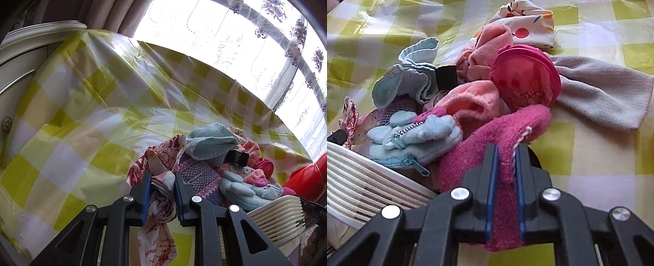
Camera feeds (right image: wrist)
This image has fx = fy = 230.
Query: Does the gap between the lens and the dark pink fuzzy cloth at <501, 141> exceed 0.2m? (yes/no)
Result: no
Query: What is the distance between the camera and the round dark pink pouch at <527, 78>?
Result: 20.2cm
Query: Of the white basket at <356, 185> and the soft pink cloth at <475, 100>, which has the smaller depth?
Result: the white basket
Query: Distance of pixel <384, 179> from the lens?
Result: 15.0cm
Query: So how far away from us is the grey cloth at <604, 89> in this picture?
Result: 19.9cm
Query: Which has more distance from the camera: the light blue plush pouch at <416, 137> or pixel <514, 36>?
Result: pixel <514, 36>
